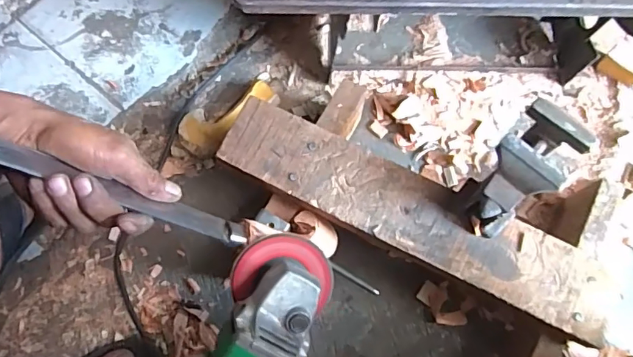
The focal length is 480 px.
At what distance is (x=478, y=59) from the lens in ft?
2.161

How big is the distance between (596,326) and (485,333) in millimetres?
125

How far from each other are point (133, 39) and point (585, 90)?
0.595 metres

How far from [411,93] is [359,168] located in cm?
19.6

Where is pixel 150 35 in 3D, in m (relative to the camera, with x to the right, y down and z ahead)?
(-0.221, -0.190, 0.636)

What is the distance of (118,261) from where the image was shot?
551 millimetres

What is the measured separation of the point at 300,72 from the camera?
0.645 metres

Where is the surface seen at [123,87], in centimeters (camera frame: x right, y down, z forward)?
(-24.9, -11.7, 61.0)

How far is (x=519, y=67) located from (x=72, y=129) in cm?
54.9

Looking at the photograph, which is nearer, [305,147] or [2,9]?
[305,147]

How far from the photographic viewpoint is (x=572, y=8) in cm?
40.7

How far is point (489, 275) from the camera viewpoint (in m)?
0.461

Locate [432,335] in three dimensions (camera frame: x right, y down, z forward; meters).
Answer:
(0.132, 0.179, 0.546)

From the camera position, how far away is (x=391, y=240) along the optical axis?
46.8cm

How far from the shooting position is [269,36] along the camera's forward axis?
2.146ft

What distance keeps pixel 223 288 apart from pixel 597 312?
0.382 metres

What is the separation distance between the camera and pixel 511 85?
641mm

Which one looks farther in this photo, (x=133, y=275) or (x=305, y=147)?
(x=133, y=275)

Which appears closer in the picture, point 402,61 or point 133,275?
point 133,275

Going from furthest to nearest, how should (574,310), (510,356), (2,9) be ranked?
(2,9) → (510,356) → (574,310)

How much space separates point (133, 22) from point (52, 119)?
334 millimetres

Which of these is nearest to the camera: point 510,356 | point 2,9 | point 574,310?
point 574,310

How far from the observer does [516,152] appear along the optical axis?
41.9 cm
